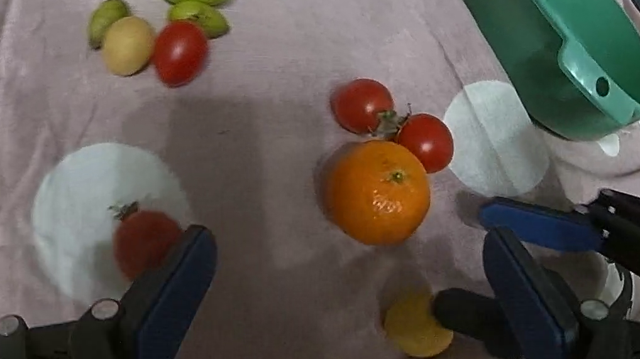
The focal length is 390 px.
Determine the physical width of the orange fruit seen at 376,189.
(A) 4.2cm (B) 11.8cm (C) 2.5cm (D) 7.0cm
A
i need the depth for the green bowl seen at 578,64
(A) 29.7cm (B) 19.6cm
B
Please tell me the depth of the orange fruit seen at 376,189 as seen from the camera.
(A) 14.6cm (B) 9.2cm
A
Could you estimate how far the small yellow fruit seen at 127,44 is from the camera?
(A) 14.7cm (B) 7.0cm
A
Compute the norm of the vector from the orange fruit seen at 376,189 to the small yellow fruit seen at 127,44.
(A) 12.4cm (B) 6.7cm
A
